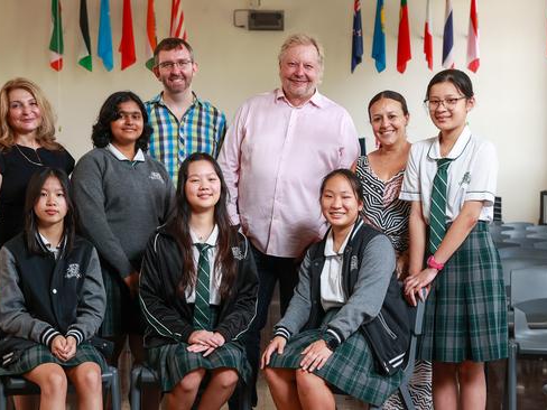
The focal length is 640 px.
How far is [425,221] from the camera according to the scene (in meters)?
2.58

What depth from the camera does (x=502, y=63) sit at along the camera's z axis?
12.4m

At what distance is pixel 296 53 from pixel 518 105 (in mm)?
10951

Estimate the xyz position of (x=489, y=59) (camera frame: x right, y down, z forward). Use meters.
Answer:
(4.08, -2.75, 12.40)

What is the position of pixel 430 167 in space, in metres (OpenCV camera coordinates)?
(0.61, -0.15, 2.54)

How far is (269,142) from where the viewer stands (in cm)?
272

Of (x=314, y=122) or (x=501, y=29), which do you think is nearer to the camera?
(x=314, y=122)

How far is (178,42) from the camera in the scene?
9.23 ft

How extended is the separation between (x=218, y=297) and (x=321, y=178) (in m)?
0.66

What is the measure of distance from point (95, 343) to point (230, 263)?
609 mm

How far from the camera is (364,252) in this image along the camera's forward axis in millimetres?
2480

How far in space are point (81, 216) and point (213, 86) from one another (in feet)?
32.2

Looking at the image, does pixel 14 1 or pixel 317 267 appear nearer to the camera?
pixel 317 267

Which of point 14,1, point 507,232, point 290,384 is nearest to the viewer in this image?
point 290,384

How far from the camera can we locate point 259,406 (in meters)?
3.46

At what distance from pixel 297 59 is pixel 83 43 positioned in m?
10.1

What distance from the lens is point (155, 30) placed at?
462 inches

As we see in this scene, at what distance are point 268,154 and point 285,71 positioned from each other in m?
0.35

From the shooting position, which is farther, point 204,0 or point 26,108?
point 204,0

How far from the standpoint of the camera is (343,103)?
12.3 meters

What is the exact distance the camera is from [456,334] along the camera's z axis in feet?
8.33

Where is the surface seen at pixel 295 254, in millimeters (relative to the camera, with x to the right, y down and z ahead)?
(91, 210, 2722)

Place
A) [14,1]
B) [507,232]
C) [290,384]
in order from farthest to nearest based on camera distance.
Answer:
[14,1], [507,232], [290,384]
